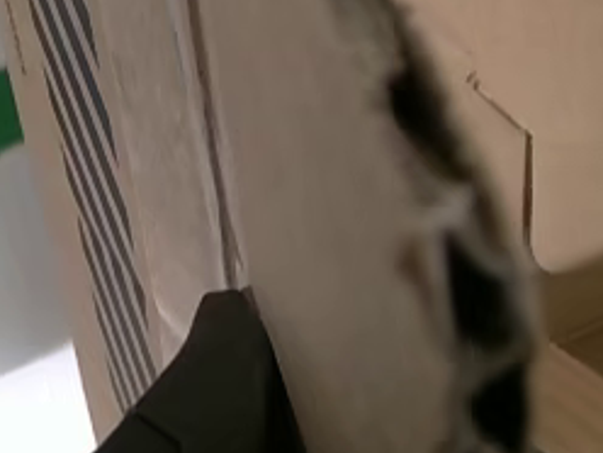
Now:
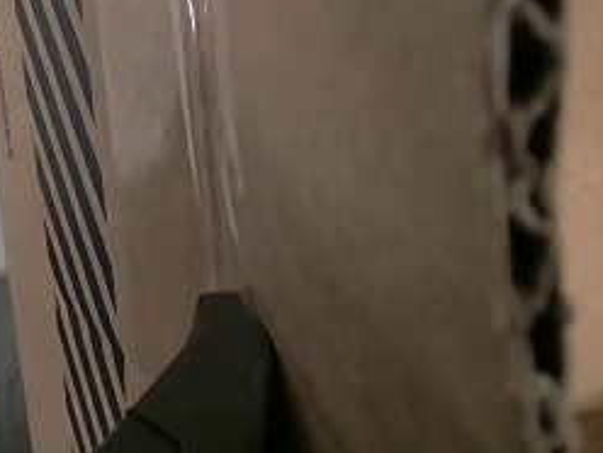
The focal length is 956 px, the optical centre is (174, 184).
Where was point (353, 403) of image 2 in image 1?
on the gripper
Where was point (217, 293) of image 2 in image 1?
on the gripper
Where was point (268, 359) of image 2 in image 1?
on the gripper
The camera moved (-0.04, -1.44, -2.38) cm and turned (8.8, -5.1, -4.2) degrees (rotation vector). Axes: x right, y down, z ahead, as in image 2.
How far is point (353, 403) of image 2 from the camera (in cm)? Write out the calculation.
Match in image 1: it moves with the camera, so can't triangulate
Depth ≈ 7.4 cm
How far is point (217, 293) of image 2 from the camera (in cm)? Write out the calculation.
Match in image 1: it moves with the camera, so can't triangulate
Depth ≈ 10.4 cm
